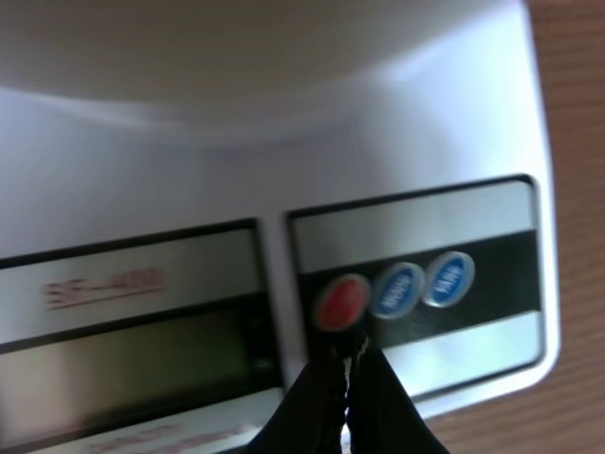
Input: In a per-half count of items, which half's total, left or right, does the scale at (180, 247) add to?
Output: Left
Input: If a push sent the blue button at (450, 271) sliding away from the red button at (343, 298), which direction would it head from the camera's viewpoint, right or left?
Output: Right
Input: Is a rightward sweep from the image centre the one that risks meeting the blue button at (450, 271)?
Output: Yes
